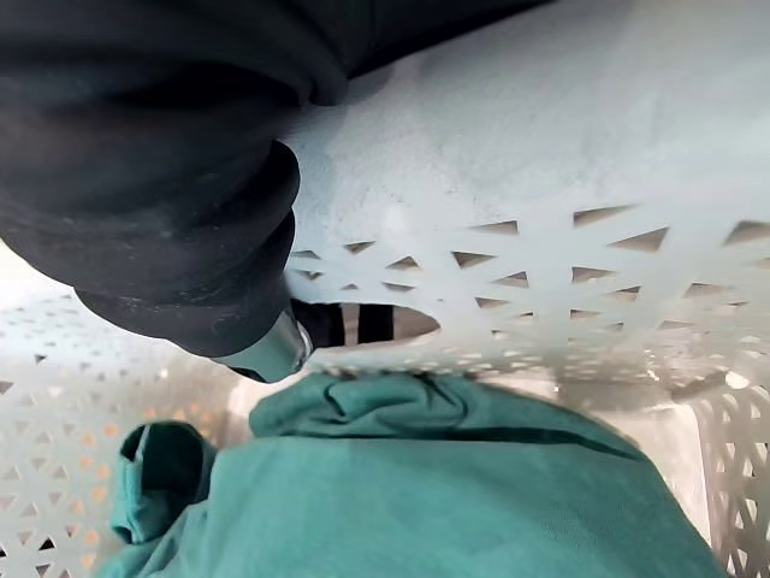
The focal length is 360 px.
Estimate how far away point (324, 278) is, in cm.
9.5
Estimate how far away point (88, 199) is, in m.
0.040
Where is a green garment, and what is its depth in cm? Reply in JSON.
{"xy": [421, 506], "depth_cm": 12.4}
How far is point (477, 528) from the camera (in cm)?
11.5
